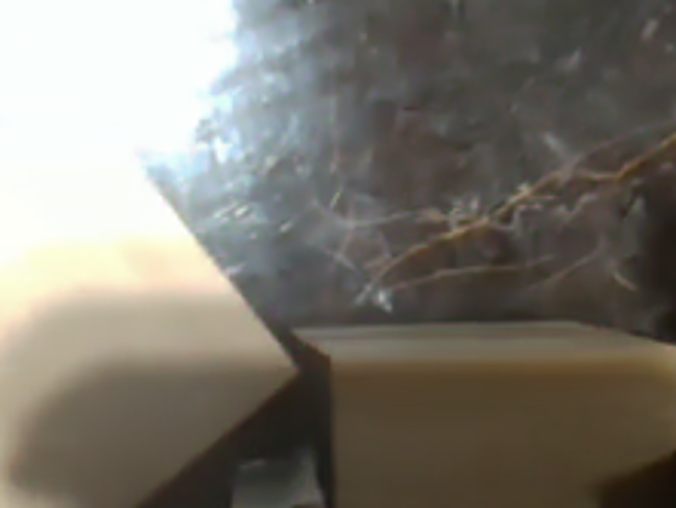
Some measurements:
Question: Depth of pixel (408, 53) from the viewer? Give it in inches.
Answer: Around 9.6 in

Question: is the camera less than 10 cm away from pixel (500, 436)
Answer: Nope

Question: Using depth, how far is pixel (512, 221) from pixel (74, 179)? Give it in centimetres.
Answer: Around 9.0 cm

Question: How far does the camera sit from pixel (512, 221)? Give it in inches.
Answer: Around 9.7 in

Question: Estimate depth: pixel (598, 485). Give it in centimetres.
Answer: Around 17.8 cm

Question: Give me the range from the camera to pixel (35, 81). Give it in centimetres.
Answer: Around 23.1 cm

